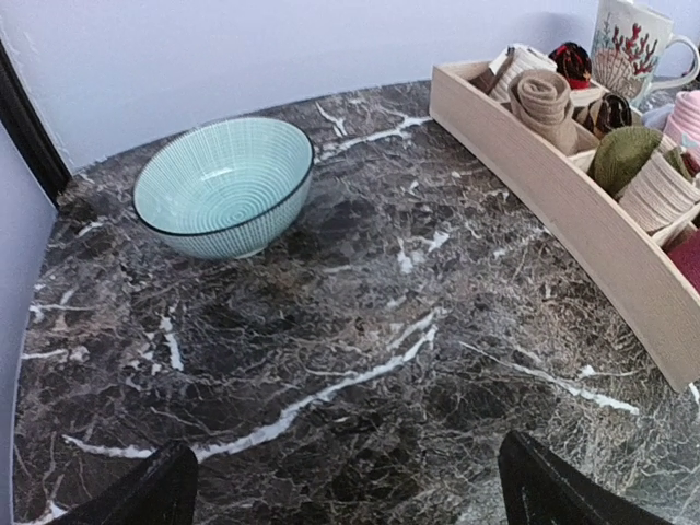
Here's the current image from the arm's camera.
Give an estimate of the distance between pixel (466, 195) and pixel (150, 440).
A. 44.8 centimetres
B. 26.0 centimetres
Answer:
B. 26.0 centimetres
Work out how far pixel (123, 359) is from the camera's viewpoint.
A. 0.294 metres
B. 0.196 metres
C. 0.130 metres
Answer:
B. 0.196 metres
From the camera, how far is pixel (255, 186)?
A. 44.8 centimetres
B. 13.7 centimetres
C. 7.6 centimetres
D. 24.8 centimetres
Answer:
D. 24.8 centimetres
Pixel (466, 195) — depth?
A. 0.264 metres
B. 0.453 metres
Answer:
A. 0.264 metres
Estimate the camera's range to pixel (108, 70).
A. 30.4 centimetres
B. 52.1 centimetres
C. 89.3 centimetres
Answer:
A. 30.4 centimetres
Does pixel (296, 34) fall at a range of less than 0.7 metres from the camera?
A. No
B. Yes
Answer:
B. Yes
